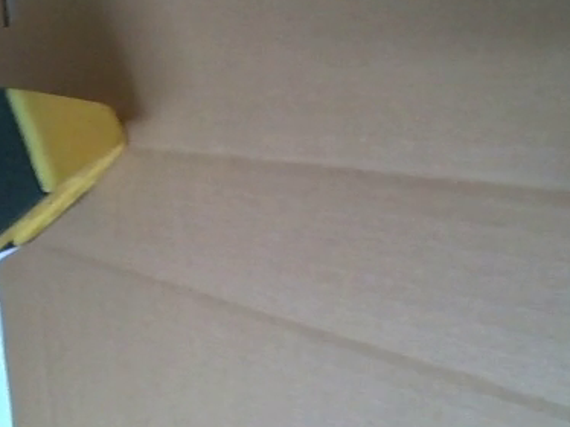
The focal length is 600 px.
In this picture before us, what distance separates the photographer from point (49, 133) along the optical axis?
19.3cm

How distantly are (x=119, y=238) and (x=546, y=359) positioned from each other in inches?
6.73

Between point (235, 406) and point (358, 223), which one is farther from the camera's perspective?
point (235, 406)

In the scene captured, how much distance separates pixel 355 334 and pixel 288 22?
0.10 metres

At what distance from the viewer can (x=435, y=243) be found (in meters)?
0.16

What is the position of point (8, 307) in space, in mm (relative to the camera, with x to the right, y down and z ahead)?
(-159, 54, 332)

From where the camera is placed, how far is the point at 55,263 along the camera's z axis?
0.952 feet

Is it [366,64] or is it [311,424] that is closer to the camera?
[366,64]

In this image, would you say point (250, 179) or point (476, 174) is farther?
point (250, 179)

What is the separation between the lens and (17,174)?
0.19 m

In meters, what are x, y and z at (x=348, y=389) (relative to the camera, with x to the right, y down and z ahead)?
(0.020, 0.055, 0.188)

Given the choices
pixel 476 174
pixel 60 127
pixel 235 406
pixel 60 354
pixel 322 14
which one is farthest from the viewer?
pixel 60 354

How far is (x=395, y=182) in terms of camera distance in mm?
168

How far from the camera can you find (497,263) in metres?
0.15

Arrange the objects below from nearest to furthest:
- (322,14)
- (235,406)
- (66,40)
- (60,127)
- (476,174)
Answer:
(476,174)
(322,14)
(60,127)
(235,406)
(66,40)

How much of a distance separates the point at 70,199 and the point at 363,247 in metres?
0.13

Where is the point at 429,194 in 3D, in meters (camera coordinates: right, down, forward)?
(0.038, -0.005, 0.162)

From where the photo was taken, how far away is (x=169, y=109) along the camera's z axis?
0.22 meters

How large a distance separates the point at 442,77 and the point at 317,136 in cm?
4.1

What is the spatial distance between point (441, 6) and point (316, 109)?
4.5 centimetres

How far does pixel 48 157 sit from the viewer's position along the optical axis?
190mm

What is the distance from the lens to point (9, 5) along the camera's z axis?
27.9 cm

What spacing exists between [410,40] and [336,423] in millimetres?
118
